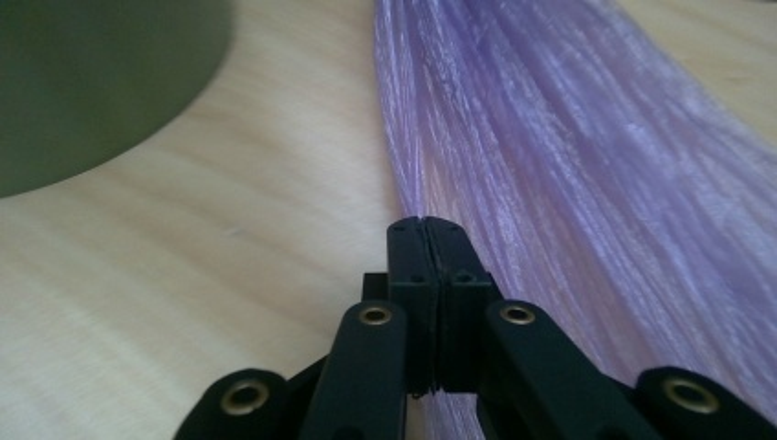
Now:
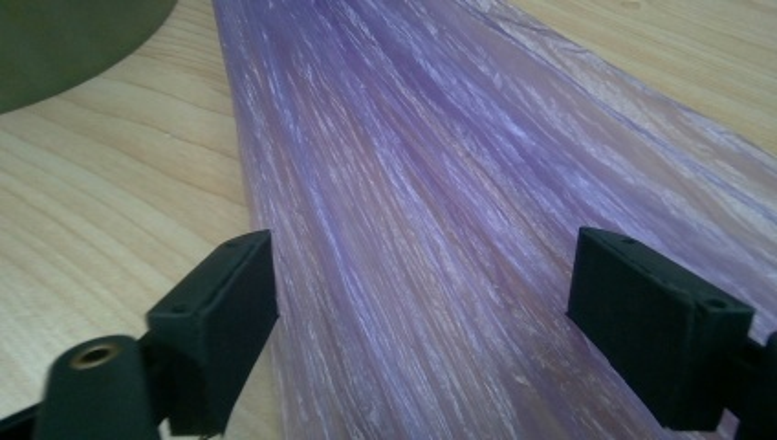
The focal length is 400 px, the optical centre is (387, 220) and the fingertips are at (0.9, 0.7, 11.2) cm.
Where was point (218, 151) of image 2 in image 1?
[298, 258]
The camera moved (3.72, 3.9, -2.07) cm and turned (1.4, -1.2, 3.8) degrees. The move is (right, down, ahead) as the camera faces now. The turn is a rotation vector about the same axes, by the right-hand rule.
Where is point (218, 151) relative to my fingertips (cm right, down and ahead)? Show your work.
Same point in image 1: (298, 258)
Lens distortion: small
With the camera's turn undone = (298, 258) rotated by (-1.4, 1.2, -3.8) degrees = (310, 273)
Disparity in y = 273 - 151 = 122 px
Pixels from centre = 273 - 220 = 53 px
Depth = (focal length × move down - pixels from centre × move ahead) / disparity = (400 × 3.9 - 53 × (-2.07)) / 122 = (1560 - (-109.71)) / 122 = 1669.71 / 122 = 13.7 cm
Right of the camera = (x - centre x) × depth / focal length = (218 - 387) × 13.7 / 400 = -5.8 cm
Down from the camera = (y - centre y) × depth / focal length = (151 - 220) × 13.7 / 400 = -2.4 cm
From the fingertips = (right, down, depth) - fingertips = (-5.8, -2.4, 13.7) - (0.9, 0.7, 11.2) = (-6.7, -3.1, 2.5) cm
Between the fingers? no
